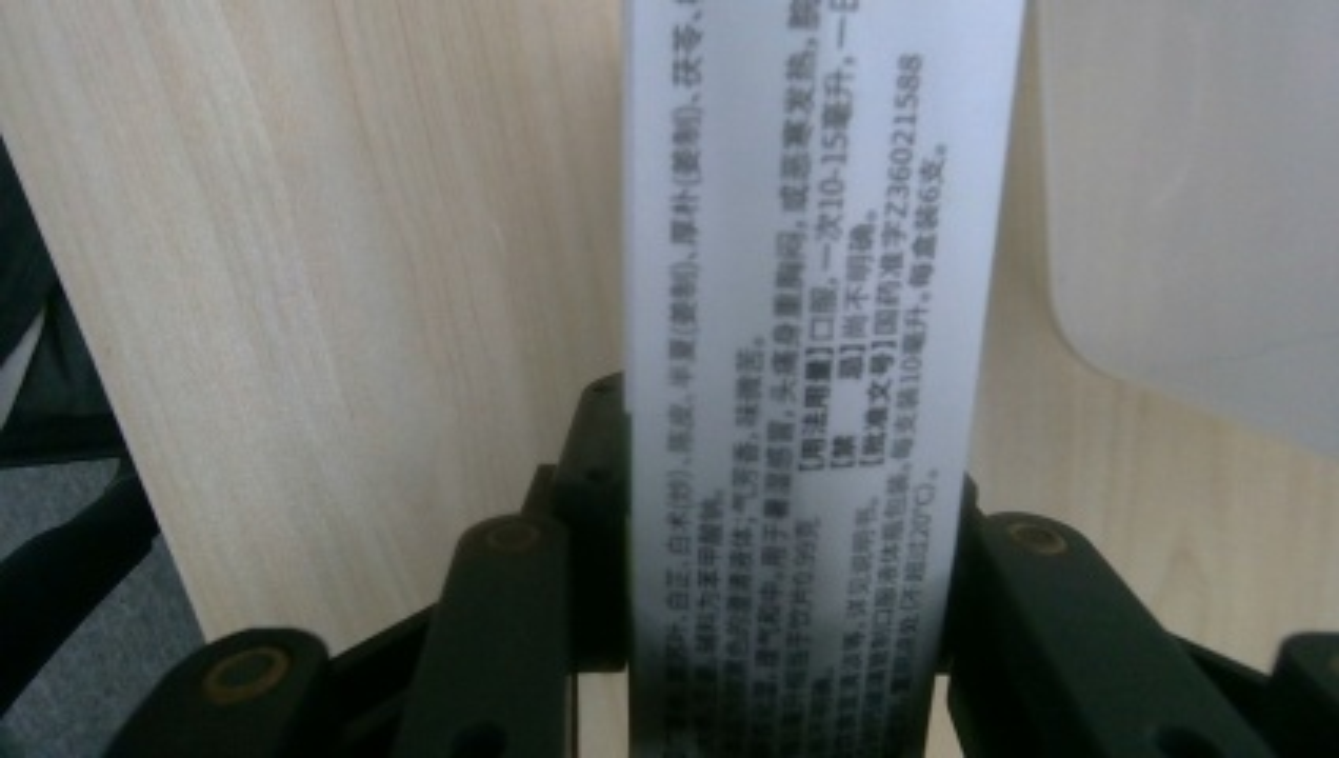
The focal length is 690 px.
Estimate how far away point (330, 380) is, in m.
0.160
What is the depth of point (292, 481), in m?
0.167
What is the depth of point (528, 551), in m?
0.071
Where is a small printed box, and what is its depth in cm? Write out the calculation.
Pixel: (813, 352)
Opposite edges: (626, 379), (974, 379)
Size in pixels = 974 - 626 = 348 px
True size ≈ 3.1 cm
Distance from the camera = focal length × true size / size in pixels = 690 × 3.1 / 348 = 6.1 cm
